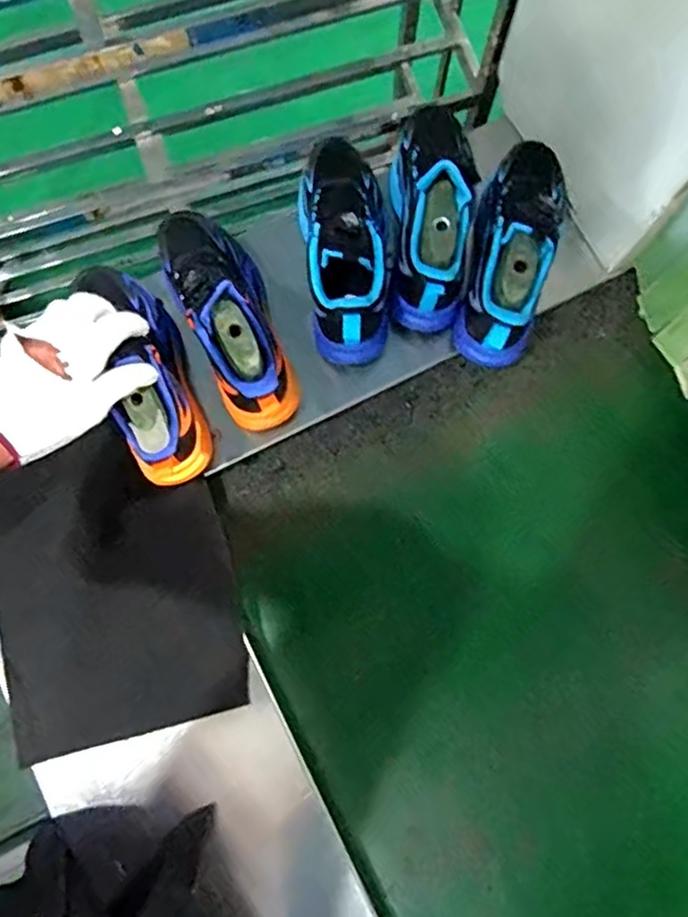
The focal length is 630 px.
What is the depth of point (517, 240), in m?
0.598
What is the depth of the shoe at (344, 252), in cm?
64.7
